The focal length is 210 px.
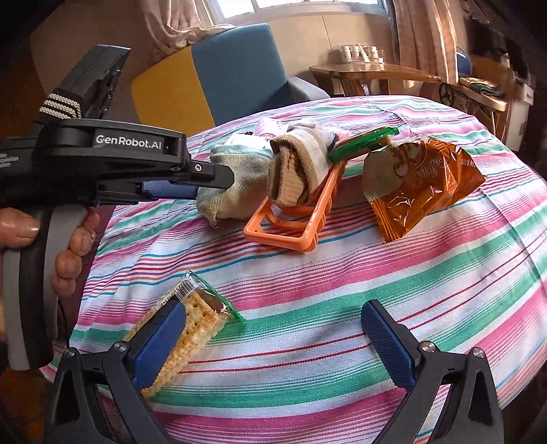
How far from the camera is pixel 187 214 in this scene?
0.220 m

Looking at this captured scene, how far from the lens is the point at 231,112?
80.6cm

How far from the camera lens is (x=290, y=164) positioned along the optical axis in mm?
142

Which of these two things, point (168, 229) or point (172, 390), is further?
point (168, 229)

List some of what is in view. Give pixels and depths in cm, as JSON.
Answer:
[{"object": "cracker packet", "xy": [191, 328], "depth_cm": 10.9}]

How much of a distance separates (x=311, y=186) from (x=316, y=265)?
59 mm

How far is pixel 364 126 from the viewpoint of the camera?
0.258 m

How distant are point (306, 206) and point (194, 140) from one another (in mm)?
359

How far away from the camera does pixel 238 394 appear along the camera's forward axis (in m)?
0.092

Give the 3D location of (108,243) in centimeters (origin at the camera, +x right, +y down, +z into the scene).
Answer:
(-23.8, 0.5, 23.6)

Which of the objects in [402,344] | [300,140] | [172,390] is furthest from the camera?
[300,140]

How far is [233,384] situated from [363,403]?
7.1cm

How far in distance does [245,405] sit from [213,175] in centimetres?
14.5

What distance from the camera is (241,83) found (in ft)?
2.370

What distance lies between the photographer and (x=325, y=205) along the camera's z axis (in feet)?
0.455

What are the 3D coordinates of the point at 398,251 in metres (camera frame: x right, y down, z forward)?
(0.084, 0.007, 0.123)

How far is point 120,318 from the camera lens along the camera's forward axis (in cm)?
14.4

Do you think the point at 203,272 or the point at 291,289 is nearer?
the point at 291,289
